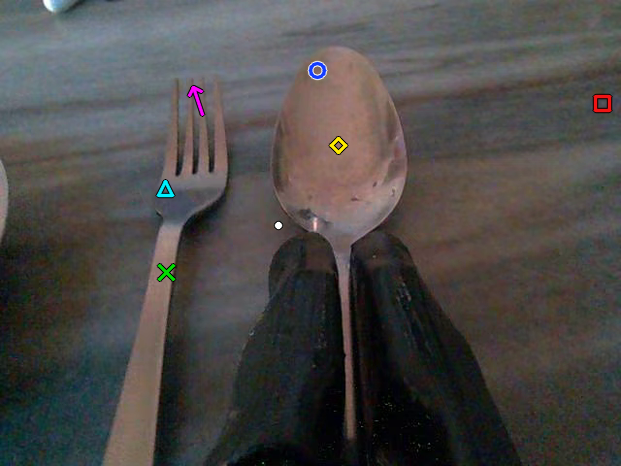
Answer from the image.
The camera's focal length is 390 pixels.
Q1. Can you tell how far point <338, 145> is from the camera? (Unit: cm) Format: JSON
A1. {"value_cm": 12}

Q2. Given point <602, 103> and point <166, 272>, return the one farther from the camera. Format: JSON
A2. {"value": "point <602, 103>"}

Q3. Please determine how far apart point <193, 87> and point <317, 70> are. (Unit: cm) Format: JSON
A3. {"value_cm": 8}

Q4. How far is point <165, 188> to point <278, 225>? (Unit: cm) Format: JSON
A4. {"value_cm": 4}

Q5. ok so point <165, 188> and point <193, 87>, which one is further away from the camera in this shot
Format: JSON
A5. {"value": "point <193, 87>"}

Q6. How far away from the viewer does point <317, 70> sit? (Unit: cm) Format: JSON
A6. {"value_cm": 12}

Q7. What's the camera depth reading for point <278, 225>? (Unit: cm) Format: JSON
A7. {"value_cm": 12}

